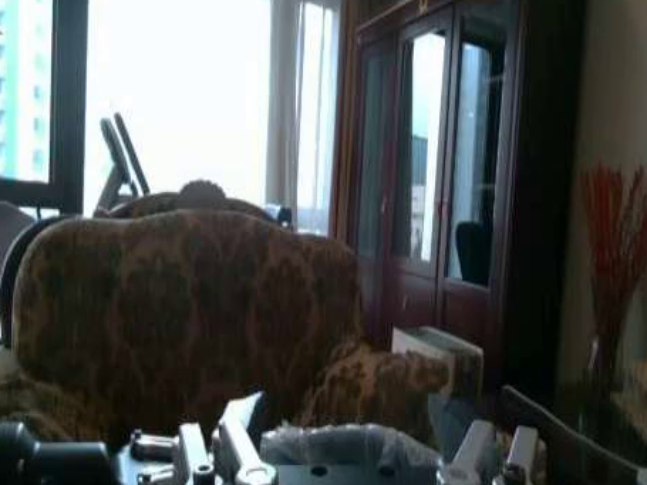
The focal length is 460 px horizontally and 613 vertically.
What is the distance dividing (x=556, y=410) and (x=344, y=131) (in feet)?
7.286

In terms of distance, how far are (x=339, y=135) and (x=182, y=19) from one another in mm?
1267

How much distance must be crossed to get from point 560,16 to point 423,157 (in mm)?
880

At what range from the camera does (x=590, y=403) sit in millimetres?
1818

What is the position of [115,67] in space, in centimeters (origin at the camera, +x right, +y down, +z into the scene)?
(-138.3, -87.2, 308.8)

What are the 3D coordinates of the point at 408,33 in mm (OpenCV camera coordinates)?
(536, -983, 2941)

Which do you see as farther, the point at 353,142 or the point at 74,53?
the point at 353,142

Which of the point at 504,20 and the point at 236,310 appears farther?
the point at 504,20

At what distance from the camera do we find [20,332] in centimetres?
111.6

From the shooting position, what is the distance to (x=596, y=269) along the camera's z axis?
77.28 inches

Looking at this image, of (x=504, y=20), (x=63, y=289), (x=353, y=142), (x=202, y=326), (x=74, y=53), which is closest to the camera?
(x=63, y=289)

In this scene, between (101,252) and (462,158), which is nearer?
(101,252)

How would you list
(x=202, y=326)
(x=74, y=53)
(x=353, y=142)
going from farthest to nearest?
(x=353, y=142) > (x=74, y=53) > (x=202, y=326)

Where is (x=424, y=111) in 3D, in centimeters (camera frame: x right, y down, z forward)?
(60.3, -58.4, 278.5)

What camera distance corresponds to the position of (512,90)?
2179 mm

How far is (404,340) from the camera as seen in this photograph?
7.308 feet

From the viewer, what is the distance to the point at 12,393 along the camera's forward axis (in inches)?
38.71

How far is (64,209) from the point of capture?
3.027 meters

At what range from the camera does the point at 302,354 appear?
140.8cm

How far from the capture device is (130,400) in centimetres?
117.8

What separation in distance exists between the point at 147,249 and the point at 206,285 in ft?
0.578

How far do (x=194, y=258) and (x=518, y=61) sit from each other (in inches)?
65.37

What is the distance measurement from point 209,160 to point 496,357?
7.235 feet
